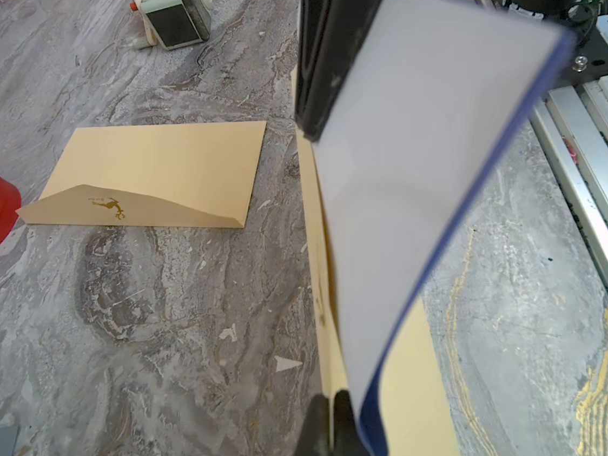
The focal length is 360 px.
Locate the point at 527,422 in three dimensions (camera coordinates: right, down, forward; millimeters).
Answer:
(131, 106, 208)

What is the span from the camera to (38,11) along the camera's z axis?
1.788ft

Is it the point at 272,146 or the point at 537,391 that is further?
the point at 272,146

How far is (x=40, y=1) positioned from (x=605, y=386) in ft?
2.57

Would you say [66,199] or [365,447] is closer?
[365,447]

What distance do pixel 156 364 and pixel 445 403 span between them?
0.20m

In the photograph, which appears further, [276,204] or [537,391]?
[276,204]

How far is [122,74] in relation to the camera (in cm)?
43.7

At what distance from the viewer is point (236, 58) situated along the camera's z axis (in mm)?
406

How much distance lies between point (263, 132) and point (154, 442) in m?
0.24

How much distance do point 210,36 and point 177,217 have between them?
23.8 cm

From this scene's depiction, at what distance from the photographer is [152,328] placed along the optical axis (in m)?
0.29

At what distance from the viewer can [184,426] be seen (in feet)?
0.84

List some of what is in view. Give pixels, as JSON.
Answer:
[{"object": "letter paper", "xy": [410, 162]}]

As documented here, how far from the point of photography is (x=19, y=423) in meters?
0.29

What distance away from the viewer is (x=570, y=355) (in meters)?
0.21

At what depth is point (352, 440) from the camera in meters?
0.08

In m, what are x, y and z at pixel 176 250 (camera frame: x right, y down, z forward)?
(-0.104, 0.016, 0.316)
